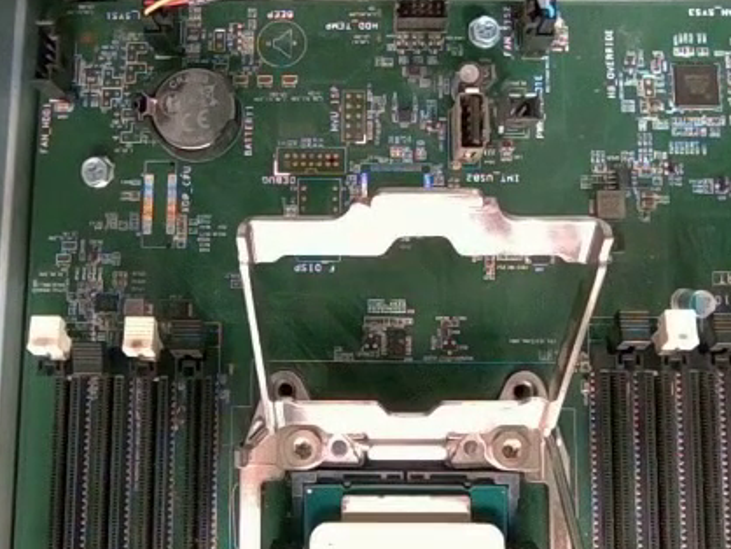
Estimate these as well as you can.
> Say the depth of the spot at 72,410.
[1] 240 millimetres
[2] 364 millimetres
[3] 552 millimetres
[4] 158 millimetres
[4] 158 millimetres
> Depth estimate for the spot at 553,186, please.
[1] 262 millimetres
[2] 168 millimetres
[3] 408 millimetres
[2] 168 millimetres
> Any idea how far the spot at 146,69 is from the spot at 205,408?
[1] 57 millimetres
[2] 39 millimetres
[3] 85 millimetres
[3] 85 millimetres
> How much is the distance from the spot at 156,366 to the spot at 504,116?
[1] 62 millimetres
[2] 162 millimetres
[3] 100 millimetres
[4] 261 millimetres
[3] 100 millimetres
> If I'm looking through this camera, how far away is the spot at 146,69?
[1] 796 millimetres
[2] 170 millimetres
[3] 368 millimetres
[2] 170 millimetres
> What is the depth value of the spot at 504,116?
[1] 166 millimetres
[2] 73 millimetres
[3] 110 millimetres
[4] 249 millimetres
[1] 166 millimetres
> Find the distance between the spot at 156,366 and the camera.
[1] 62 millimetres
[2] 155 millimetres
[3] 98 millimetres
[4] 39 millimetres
[2] 155 millimetres
